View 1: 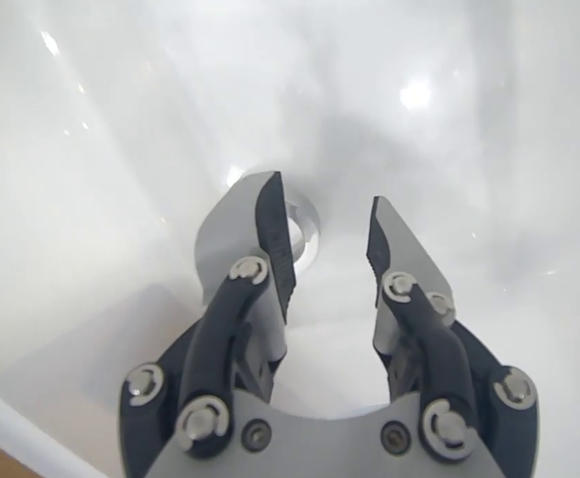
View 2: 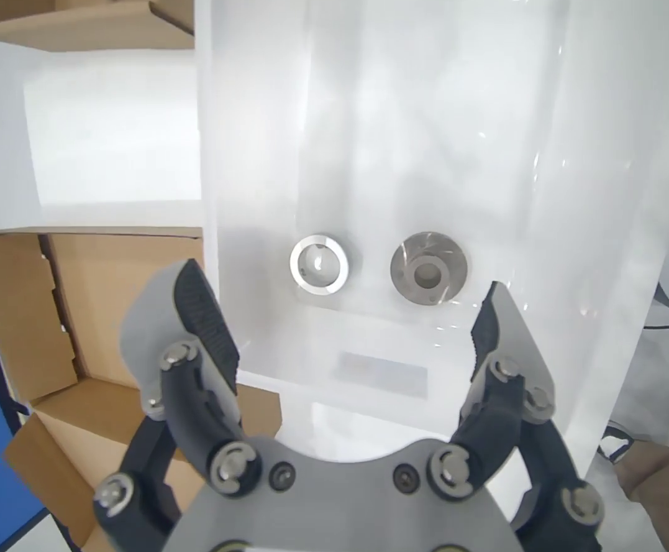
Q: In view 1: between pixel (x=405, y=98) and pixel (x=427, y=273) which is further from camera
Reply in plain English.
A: Farther: pixel (x=405, y=98)
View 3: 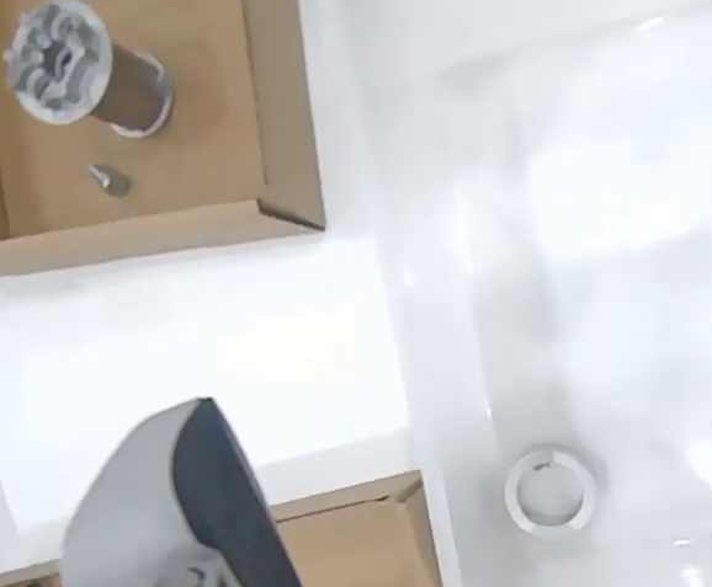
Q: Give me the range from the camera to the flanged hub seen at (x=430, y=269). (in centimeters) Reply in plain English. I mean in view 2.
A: About 21.2 cm.
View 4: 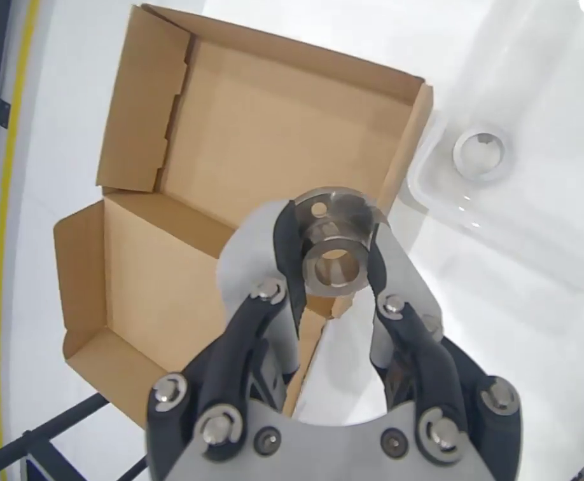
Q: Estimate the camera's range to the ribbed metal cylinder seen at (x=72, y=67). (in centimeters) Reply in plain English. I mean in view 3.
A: It's roughly 33.0 cm from the lens.
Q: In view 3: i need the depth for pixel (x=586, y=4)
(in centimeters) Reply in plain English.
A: Pixel (x=586, y=4) sits about 30.5 cm away.
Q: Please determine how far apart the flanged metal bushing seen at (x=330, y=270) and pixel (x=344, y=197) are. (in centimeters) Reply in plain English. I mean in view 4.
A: It comes to 3.7 cm.
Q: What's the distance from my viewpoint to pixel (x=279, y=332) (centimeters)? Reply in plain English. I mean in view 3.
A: 35.1 cm.
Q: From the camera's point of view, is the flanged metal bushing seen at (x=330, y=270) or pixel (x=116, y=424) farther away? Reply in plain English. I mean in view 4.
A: I think pixel (x=116, y=424).
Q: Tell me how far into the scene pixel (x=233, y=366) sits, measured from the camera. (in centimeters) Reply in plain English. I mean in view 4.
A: It's 7.8 cm away.
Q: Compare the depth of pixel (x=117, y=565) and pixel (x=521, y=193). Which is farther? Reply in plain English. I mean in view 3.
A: Pixel (x=521, y=193), I'd say.
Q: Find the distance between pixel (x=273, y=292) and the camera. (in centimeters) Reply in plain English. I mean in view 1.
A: Depth: 9.8 cm.
